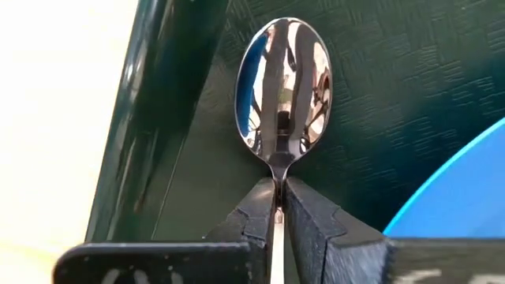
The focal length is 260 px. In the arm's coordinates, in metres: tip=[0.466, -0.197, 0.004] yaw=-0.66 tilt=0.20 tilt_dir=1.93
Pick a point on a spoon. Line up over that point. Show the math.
Spoon: pixel (282, 87)
Spot straight below the gripper: (281, 181)
Error right in the image ≈ 0.000 m
Error up in the image ≈ 0.042 m
Image right, in the arm's axes = (cos(yaw), sin(yaw)) = (cos(-0.66), sin(-0.66)) = (0.790, -0.613)
Image up, in the arm's axes = (-sin(yaw), cos(yaw)) = (0.613, 0.790)
Move = error right * image right + error up * image up = 0.000 * (0.790, -0.613) + 0.042 * (0.613, 0.790) = (0.026, 0.033) m
Target = tip + move = (0.466, -0.197) + (0.026, 0.033) = (0.492, -0.164) m
Distance to move = sqrt(0.026^2 + 0.033^2) = 0.042 m
Already lined up (within 0.02 m)? 0.042 >= 0.02, so no
